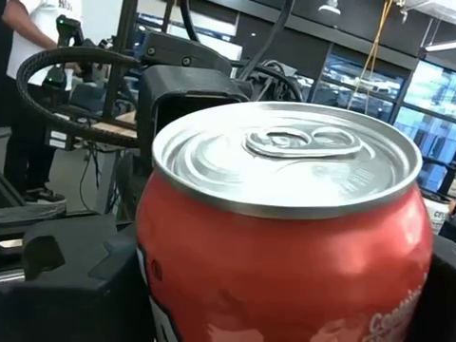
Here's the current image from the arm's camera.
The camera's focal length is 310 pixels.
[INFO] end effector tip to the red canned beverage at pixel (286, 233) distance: 5.1 cm
